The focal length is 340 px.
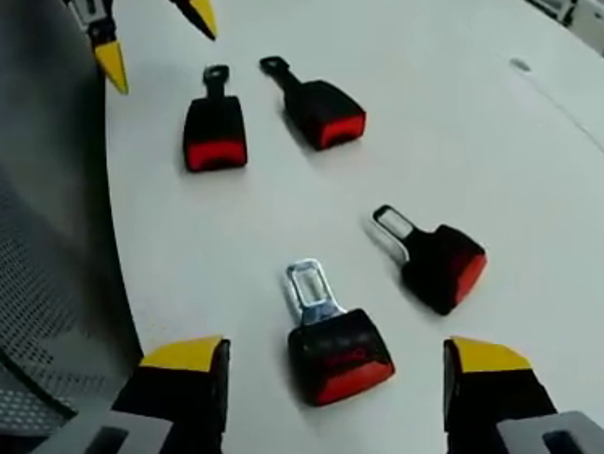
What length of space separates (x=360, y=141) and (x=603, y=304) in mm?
292

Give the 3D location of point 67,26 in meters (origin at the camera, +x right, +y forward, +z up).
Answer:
(-0.304, 0.301, 0.234)

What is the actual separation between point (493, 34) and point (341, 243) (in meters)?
0.593

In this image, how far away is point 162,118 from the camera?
30.3 cm

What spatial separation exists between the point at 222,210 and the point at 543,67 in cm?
63.4

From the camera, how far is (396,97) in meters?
0.354

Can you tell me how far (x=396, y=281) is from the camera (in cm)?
23.4

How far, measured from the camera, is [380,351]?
0.183 metres

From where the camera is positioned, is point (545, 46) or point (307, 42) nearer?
point (307, 42)

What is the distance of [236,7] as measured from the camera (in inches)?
18.30

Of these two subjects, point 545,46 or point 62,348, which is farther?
point 545,46

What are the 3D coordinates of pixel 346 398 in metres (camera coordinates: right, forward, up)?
(0.025, 0.186, -0.103)

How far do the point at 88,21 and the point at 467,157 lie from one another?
0.376 m

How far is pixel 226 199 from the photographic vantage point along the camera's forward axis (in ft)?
0.854

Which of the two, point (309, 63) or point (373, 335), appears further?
point (309, 63)

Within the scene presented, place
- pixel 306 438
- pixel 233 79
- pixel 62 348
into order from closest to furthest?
pixel 62 348 → pixel 306 438 → pixel 233 79

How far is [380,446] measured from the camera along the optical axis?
173mm

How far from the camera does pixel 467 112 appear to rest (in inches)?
14.03

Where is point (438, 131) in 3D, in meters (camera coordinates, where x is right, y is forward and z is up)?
(0.143, 0.328, 0.097)

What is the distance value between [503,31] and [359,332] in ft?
2.351

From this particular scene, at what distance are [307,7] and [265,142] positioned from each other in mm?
345

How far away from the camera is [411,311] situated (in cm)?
22.3

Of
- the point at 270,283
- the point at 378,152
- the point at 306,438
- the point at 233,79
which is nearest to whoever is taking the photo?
the point at 306,438
